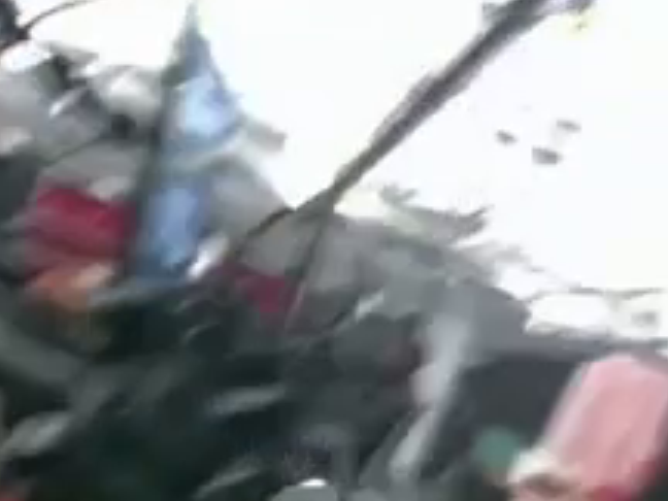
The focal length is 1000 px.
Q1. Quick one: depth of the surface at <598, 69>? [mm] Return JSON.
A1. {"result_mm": 3885}

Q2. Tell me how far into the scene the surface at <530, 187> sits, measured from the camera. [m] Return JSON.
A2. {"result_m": 4.142}

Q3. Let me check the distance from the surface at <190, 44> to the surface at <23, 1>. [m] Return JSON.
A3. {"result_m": 0.245}

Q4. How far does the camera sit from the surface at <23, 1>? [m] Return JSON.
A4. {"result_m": 1.200}

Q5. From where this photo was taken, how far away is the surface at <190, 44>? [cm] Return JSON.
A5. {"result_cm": 110.6}

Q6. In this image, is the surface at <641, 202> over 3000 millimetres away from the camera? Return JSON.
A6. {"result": true}

